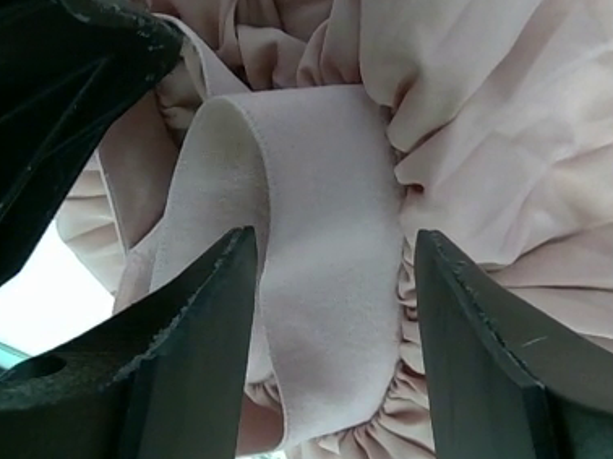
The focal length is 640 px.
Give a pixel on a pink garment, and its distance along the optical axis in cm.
586,94, 18.0 cm

